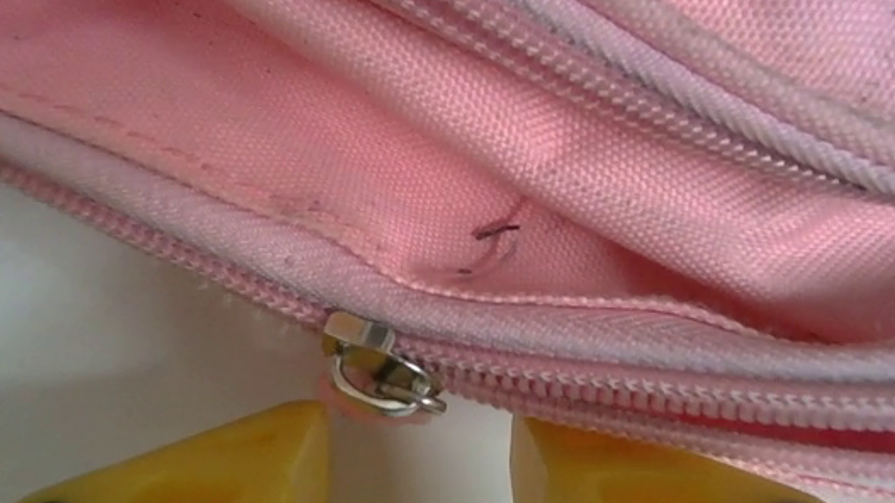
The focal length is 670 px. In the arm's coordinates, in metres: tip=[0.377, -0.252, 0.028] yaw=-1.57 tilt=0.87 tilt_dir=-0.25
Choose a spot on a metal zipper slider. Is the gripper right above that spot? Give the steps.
Metal zipper slider: at (377, 379)
Spot straight below the gripper: (391, 436)
Offset right in the picture ≈ -0.010 m
Offset up in the picture ≈ 0.006 m
Picture right, in the arm's axes = (cos(yaw), sin(yaw)) = (cos(-1.57), sin(-1.57)) = (0.001, -1.000)
Picture up, in the arm's axes = (-sin(yaw), cos(yaw)) = (1.000, 0.001)
Move = offset right * picture right + offset up * picture up = -0.010 * (0.001, -1.000) + 0.006 * (1.000, 0.001) = (0.006, 0.010) m
New position = tip + move = (0.377, -0.252) + (0.006, 0.010) = (0.383, -0.242) m
Distance to move = sqrt(0.006^2 + 0.010^2) = 0.012 m
Lined up (within 0.02 m)? 0.012 < 0.02, so yes
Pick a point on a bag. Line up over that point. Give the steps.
Bag: at (556, 79)
Spot straight below the gripper: (391, 436)
Offset right in the picture ≈ 0.002 m
Offset up in the picture ≈ 0.033 m
Picture right, in the arm's axes = (cos(yaw), sin(yaw)) = (cos(-1.57), sin(-1.57)) = (0.001, -1.000)
Picture up, in the arm's axes = (-sin(yaw), cos(yaw)) = (1.000, 0.001)
Move = offset right * picture right + offset up * picture up = 0.002 * (0.001, -1.000) + 0.033 * (1.000, 0.001) = (0.033, -0.002) m
New position = tip + move = (0.377, -0.252) + (0.033, -0.002) = (0.410, -0.254) m
Distance to move = sqrt(0.033^2 + (-0.002)^2) = 0.033 m
Lined up before moving (within 0.02 m)? 0.033 >= 0.02, so no
